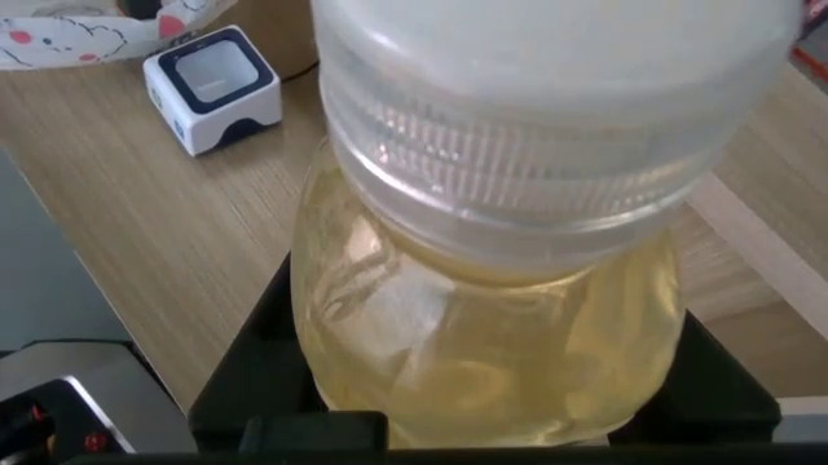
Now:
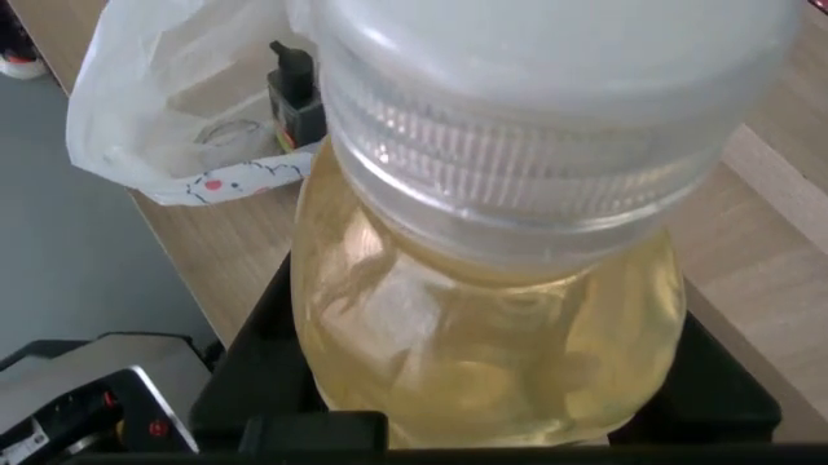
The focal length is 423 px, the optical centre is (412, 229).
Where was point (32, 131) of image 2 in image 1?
out of view
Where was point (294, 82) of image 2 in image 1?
out of view
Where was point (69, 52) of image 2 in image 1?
out of view
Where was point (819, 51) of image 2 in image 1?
out of view
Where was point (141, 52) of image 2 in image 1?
out of view
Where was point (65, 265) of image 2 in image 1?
out of view
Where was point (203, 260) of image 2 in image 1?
[30, 130]
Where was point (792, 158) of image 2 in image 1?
out of view
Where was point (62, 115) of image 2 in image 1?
out of view
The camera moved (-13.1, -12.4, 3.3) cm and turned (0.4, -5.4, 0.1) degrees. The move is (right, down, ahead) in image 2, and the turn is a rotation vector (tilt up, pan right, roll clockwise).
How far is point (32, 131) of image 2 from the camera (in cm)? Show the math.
Same point in image 1: out of view, so can't triangulate
Depth ~ 117.5 cm
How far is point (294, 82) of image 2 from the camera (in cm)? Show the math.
Same point in image 1: out of view, so can't triangulate
Depth ~ 38.4 cm
